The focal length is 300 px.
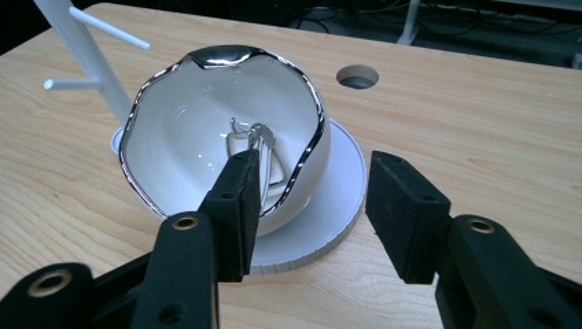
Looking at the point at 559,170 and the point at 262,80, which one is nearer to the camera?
the point at 262,80

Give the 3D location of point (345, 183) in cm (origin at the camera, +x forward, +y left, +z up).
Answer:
(24.4, -4.5, -1.4)

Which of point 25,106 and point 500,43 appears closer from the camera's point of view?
point 25,106

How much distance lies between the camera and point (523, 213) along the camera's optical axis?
22.8 cm

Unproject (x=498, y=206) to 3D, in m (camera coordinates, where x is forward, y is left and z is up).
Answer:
(0.233, -0.165, -0.032)

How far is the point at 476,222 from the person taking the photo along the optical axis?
70 millimetres

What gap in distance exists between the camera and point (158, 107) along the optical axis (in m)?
0.216

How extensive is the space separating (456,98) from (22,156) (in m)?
0.472

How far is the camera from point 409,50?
378 mm

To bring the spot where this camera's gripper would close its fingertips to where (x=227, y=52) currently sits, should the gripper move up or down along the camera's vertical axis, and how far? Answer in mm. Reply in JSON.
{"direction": "up", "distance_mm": 80}

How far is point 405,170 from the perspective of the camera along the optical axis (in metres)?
0.091

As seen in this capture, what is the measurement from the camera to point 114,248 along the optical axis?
0.790 feet

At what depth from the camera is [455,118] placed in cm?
29.6

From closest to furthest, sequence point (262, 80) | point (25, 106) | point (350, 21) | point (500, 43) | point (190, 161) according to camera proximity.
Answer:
point (262, 80)
point (190, 161)
point (25, 106)
point (500, 43)
point (350, 21)

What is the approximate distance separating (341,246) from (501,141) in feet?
0.603

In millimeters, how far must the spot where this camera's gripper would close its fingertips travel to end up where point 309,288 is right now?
123

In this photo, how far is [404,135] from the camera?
28.9 cm

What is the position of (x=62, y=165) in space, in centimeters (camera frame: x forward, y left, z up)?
(30.8, 23.7, 0.0)

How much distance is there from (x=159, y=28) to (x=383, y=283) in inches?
19.72

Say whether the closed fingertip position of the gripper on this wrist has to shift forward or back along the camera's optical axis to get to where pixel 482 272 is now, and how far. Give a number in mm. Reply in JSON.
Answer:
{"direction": "back", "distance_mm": 56}

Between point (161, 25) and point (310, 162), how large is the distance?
455 millimetres

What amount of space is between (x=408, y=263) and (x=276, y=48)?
1.255ft

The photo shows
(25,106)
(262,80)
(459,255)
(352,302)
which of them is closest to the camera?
(459,255)

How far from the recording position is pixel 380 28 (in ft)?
5.364

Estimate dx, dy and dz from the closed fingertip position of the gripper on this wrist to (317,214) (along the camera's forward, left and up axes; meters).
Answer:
(0.115, -0.012, -0.029)

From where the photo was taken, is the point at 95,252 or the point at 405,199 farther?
the point at 95,252

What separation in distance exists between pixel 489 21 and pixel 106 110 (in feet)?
6.341
